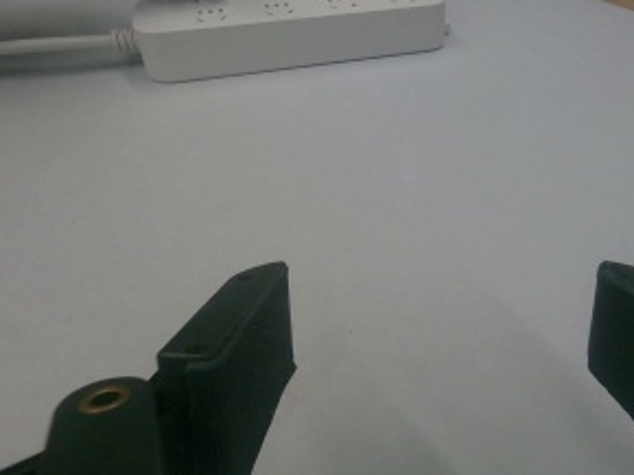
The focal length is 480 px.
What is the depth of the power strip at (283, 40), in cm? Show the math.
Real size ≈ 19.6 cm
Edge pixels: (136, 40), (442, 40)
Size in pixels = 442 - 136 = 306 px
Depth = focal length * real size / size in pixels = 480 * 19.6 / 306 = 30.7 cm
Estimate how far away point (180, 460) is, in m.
0.068
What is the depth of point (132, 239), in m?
0.199
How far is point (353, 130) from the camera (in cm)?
26.3
